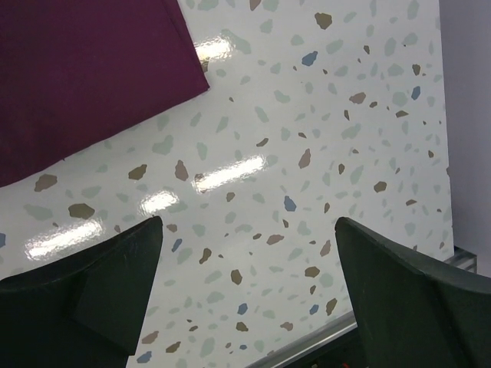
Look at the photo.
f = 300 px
how far sideways is the metal edge strip located at <307, 349> from the tool tip
In centimeters, please.
Answer:
right by 7.7 centimeters
what depth is the metal edge strip located at <307, 349> at
In centimeters, please.
Answer:
40.6 centimeters
